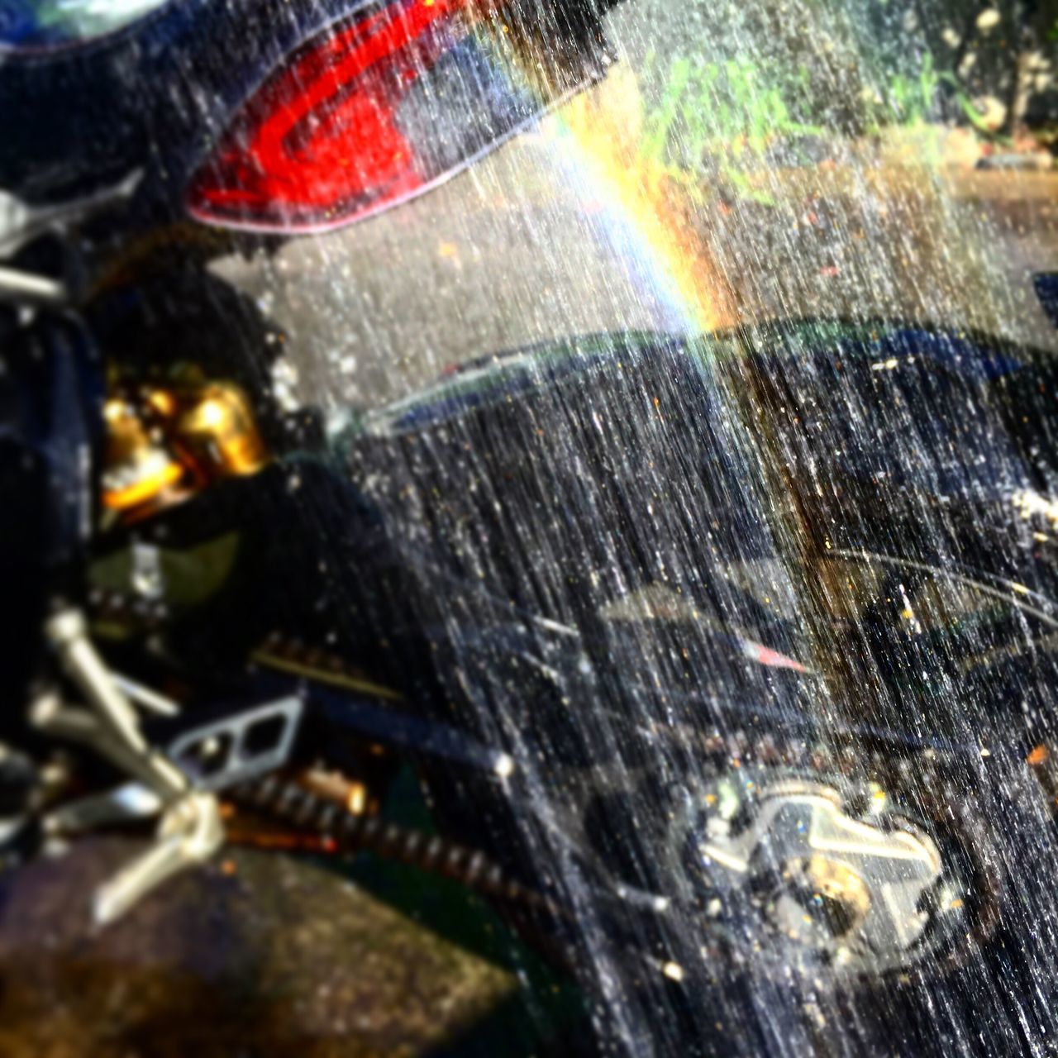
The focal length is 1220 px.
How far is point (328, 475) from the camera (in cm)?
90.0
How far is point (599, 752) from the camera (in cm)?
95.7
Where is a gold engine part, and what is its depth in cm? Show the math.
Location: (177, 445)
Edges: (102, 475), (253, 414)
Apparent size = sqrt((253 - 102)^2 + (475 - 414)^2) = 163 px
True size ≈ 11.0 cm
Distance from the camera = focal length * true size / apparent size = 1220 * 11.0 / 163 = 82.3 cm
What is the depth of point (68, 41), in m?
0.82
